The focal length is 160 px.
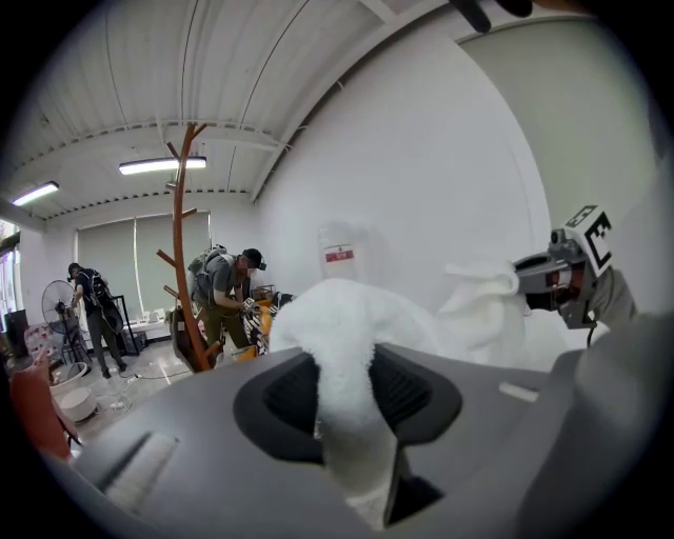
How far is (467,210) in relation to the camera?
0.588 m

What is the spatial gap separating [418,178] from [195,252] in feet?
12.147

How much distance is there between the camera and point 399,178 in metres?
0.821

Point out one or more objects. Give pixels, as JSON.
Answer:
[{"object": "cloth", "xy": [353, 390]}]

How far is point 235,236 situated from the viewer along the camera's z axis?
9.510ft

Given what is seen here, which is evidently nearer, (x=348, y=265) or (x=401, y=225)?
(x=401, y=225)

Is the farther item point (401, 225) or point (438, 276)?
point (401, 225)

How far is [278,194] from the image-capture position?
2197mm

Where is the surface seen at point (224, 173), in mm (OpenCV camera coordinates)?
(-1969, -1624, 2132)

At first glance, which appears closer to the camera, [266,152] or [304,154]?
[304,154]

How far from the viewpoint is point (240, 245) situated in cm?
295.5

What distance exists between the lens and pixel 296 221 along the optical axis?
1.849m

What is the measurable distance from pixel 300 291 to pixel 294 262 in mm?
380

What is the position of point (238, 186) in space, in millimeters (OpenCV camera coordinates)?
(-2065, -1653, 2718)

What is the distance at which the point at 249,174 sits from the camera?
2398mm

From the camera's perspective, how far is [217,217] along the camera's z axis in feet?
8.811

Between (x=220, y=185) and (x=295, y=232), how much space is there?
86.69 inches

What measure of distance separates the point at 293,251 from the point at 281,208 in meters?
0.701
